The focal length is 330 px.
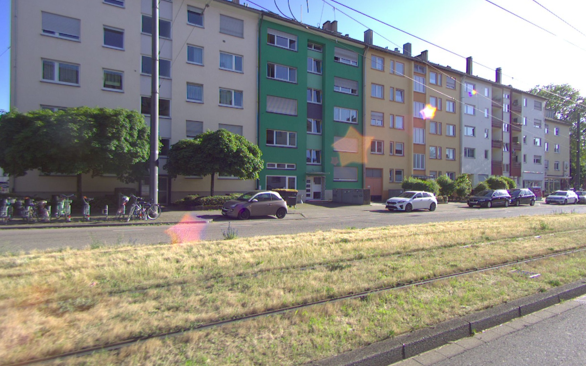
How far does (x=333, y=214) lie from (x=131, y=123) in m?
12.3

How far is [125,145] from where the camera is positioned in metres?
16.6

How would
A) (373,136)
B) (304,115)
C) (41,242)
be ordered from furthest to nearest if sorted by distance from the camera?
(373,136) > (304,115) > (41,242)

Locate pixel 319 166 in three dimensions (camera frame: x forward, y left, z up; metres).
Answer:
(31.92, -2.55, 1.55)

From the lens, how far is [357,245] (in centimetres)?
705

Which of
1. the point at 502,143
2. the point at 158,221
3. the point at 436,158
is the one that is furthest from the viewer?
the point at 502,143

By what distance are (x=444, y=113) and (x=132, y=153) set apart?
37.0 metres

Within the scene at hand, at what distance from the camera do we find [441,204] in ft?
92.3

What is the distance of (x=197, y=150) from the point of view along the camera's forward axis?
67.8ft

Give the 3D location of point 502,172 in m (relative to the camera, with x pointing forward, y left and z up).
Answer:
(48.64, -30.48, 1.51)

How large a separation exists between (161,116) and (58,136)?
30.5 ft

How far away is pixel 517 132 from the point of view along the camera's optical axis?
50717mm

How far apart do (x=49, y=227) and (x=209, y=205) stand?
9106mm

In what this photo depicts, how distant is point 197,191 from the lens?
2532 cm

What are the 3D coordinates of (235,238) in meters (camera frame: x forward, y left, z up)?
(7.94, 1.39, -1.29)

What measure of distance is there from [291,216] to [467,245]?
39.5 feet

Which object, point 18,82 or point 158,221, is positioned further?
point 18,82

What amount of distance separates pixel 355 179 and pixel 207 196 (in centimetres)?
1732

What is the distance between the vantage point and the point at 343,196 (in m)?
29.5

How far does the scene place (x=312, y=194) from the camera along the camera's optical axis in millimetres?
31486

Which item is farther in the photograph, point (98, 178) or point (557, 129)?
point (557, 129)

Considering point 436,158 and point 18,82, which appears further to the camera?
point 436,158

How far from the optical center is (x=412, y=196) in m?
24.3
